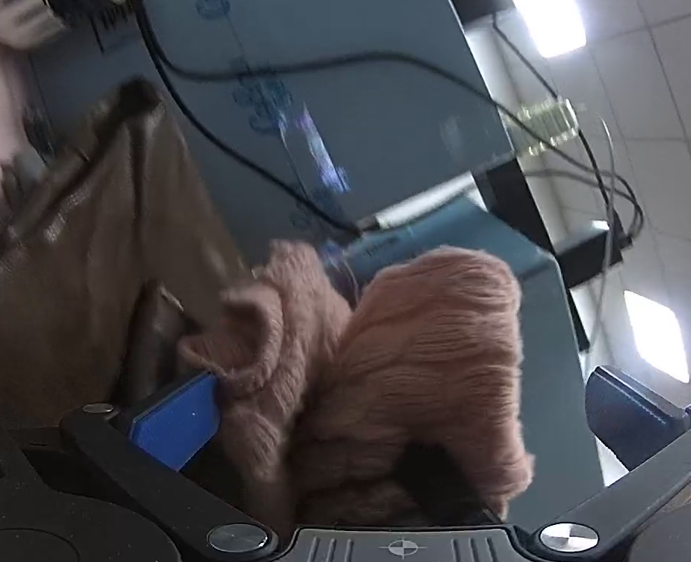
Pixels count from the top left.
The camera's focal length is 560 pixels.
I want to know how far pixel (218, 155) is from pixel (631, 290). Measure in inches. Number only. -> 156.6
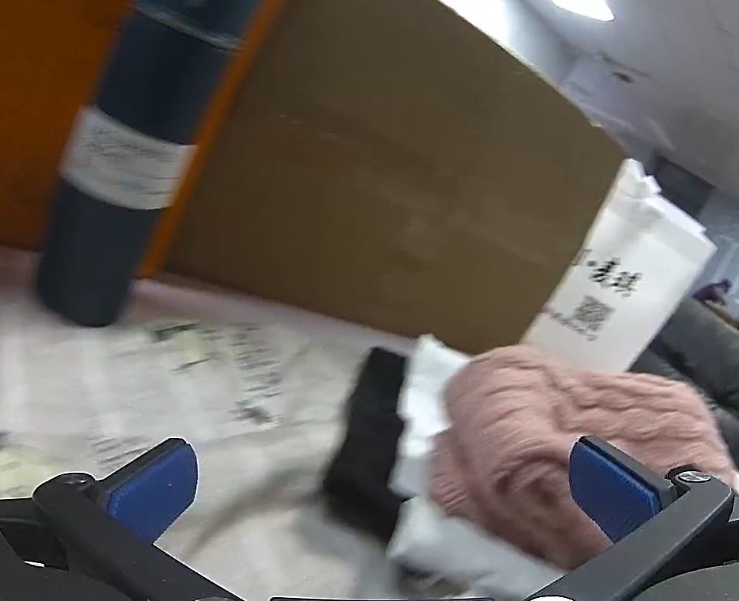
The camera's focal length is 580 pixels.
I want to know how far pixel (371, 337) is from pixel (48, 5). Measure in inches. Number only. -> 14.6
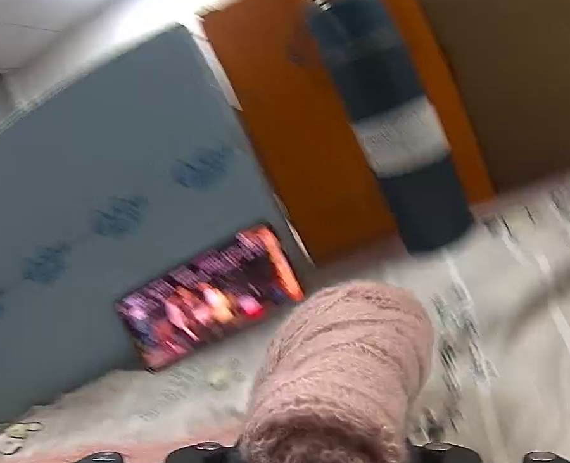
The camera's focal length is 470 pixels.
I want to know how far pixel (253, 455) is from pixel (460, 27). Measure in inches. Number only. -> 16.1
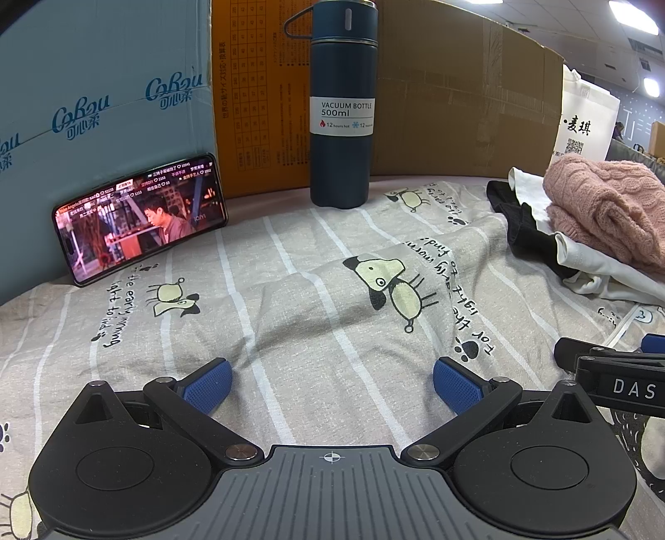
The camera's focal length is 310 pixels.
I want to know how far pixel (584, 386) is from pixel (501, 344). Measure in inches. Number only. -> 2.2
